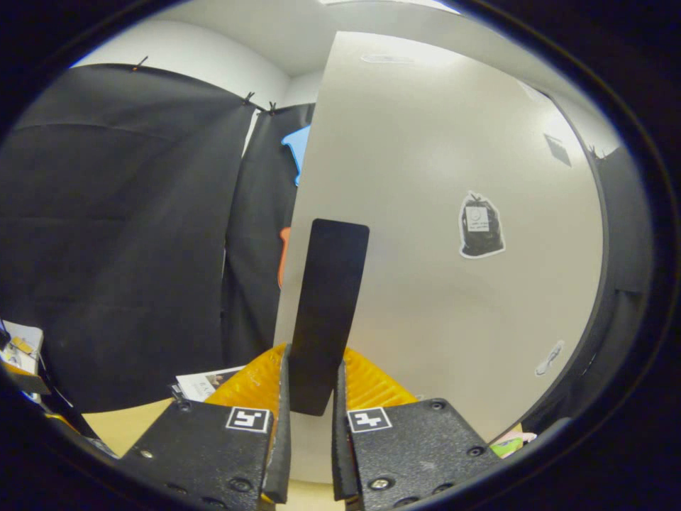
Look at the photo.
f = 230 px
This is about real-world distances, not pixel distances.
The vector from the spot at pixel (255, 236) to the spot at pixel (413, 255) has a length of 30.4 inches.
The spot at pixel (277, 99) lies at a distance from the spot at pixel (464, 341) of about 52.0 inches.
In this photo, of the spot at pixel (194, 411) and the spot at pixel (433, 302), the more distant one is the spot at pixel (433, 302).
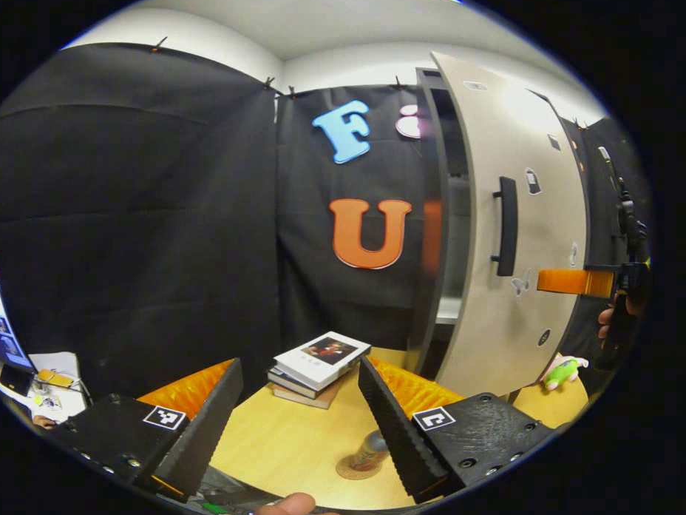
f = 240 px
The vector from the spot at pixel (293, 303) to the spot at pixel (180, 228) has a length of 23.1 inches.
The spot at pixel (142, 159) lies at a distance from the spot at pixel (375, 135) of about 34.0 inches.
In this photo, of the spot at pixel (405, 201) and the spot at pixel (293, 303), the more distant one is the spot at pixel (293, 303).
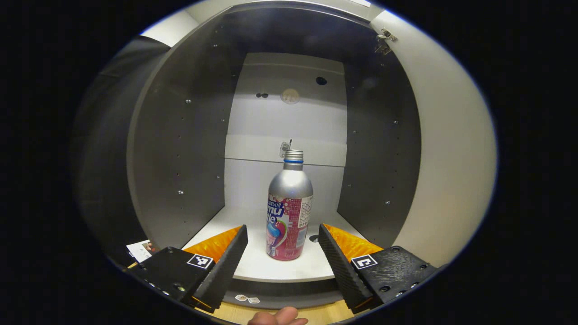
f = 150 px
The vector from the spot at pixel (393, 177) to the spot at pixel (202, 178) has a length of 13.7 inches.
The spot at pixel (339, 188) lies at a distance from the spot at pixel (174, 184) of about 15.3 inches.
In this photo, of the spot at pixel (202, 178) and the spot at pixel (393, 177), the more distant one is the spot at pixel (202, 178).
